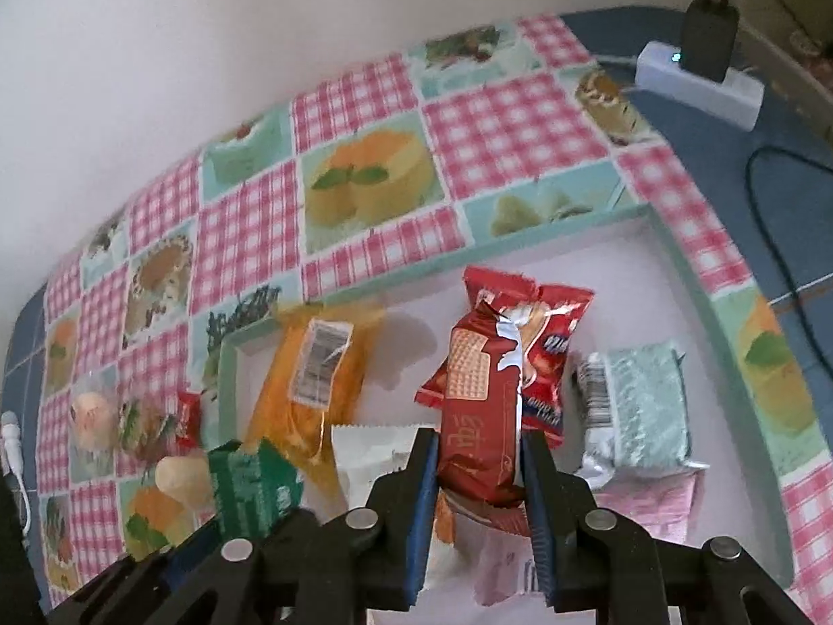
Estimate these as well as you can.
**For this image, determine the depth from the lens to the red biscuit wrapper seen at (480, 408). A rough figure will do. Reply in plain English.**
About 0.12 m.

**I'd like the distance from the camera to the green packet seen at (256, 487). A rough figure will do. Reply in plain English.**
0.14 m.

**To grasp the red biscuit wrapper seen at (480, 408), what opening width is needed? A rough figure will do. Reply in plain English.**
About 0.02 m.

